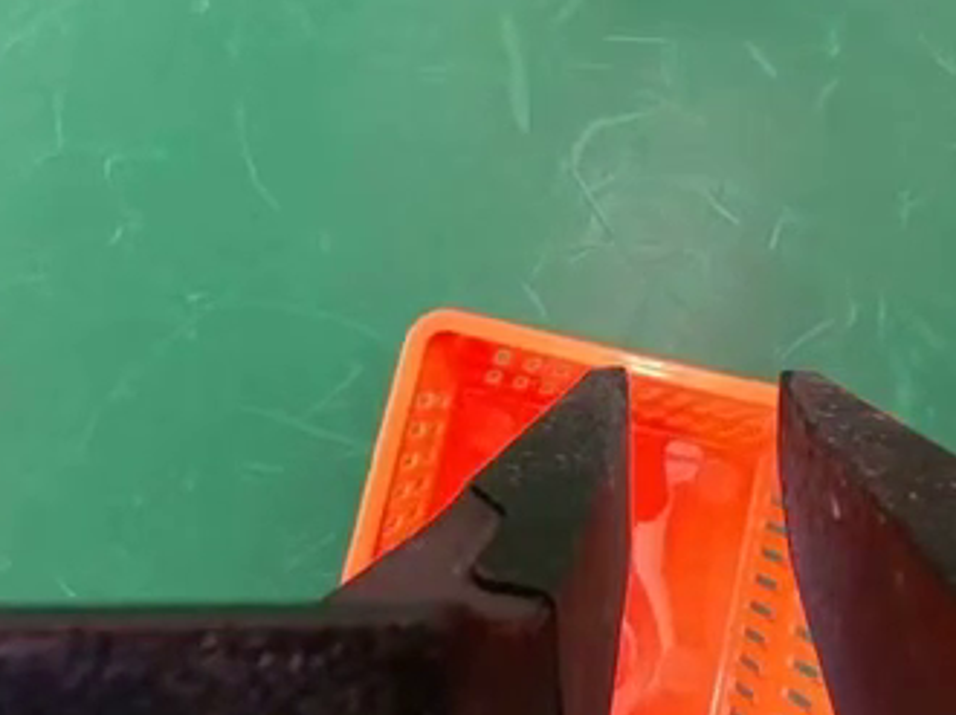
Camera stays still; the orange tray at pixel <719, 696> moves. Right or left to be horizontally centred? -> Left.
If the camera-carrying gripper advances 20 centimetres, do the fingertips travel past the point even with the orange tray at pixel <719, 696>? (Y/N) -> Y.
